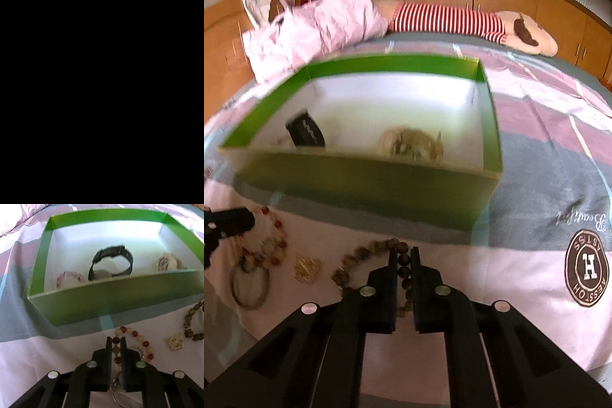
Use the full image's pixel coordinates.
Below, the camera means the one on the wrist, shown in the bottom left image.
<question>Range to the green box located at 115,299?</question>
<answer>around 5.3 inches</answer>
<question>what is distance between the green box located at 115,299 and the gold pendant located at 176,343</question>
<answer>around 3.8 inches</answer>
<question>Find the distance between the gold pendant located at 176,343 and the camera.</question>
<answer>around 5.3 inches</answer>
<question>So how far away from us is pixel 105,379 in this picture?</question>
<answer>around 2.7 inches</answer>
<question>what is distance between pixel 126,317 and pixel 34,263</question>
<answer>around 5.2 inches</answer>
